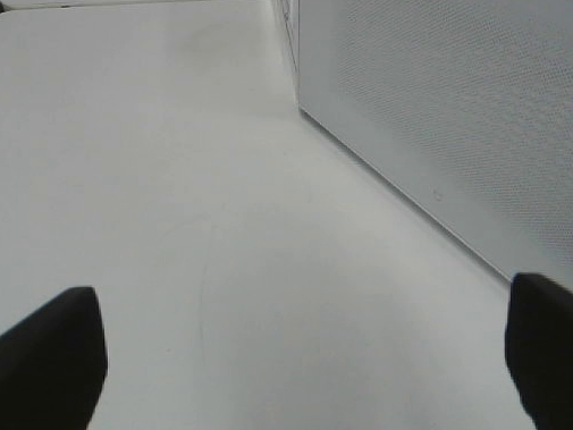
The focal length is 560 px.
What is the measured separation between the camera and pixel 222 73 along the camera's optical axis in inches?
23.40

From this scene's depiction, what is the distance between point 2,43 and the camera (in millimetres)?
635

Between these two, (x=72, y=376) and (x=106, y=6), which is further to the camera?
(x=106, y=6)

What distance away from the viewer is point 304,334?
0.402m

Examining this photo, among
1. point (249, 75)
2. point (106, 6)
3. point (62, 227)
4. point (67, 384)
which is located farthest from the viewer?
point (106, 6)

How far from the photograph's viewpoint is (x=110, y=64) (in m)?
0.608

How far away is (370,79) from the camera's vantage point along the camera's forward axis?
432 millimetres

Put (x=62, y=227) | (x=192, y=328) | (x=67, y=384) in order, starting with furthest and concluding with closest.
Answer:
(x=62, y=227) > (x=192, y=328) > (x=67, y=384)

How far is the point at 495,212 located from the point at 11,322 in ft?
1.147

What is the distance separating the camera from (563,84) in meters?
0.296

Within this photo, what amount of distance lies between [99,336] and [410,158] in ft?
1.163

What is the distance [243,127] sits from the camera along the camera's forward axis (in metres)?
0.540

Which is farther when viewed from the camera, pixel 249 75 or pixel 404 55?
pixel 249 75

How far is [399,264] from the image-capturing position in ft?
1.431

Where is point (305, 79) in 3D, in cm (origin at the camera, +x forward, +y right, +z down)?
(51.3, 1.8, -12.6)

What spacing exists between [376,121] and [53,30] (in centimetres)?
42.2

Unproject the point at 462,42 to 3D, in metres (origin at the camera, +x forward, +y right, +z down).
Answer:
(0.338, 0.109, -0.107)

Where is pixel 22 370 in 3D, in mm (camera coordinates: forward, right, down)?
(92, -41, 24)

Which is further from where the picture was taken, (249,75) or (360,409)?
(249,75)

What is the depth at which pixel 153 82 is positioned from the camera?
0.586 metres

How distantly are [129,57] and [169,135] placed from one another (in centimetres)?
14.2

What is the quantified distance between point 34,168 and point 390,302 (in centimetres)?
33.3

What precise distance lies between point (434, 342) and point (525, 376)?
29.1 cm
